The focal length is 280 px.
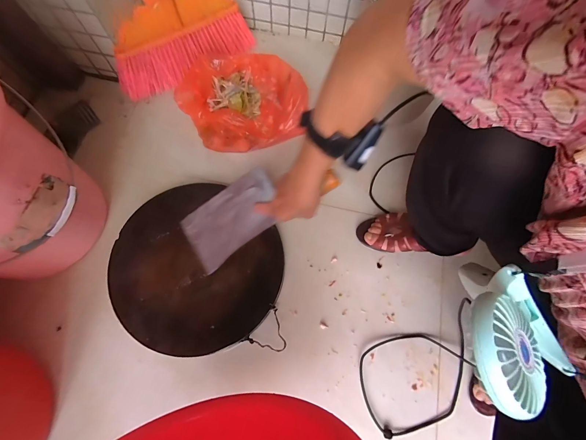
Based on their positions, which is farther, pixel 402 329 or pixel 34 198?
pixel 402 329

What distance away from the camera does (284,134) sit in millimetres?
640

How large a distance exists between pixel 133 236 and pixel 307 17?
27.80 inches

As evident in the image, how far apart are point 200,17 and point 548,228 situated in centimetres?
77.2

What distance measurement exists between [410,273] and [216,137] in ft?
1.737

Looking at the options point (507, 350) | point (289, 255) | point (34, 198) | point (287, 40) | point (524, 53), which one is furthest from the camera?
point (287, 40)

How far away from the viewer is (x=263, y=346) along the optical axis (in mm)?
511

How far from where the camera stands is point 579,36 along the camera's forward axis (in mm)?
113

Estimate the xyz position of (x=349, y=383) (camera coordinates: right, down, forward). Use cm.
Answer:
(10.5, 30.6, 51.7)

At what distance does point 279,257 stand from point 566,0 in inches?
20.06

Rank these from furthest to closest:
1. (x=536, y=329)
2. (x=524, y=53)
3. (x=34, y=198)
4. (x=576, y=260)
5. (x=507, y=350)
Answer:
1. (x=34, y=198)
2. (x=536, y=329)
3. (x=507, y=350)
4. (x=576, y=260)
5. (x=524, y=53)

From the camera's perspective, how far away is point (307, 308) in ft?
1.828

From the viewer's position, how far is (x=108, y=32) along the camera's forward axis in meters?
0.596

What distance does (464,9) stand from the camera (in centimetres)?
15.9

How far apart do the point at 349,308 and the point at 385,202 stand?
258mm

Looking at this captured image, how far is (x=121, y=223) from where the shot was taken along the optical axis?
0.636 metres

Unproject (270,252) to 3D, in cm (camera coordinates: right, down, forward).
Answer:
(-4.6, 6.7, 56.9)

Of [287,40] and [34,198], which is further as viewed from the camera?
[287,40]

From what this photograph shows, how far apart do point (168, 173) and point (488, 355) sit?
2.263 feet

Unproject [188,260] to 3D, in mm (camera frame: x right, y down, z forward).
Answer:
(-204, 80, 541)

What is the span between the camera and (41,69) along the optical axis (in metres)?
0.675

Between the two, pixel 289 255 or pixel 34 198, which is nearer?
pixel 34 198

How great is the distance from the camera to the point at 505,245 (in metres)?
0.305
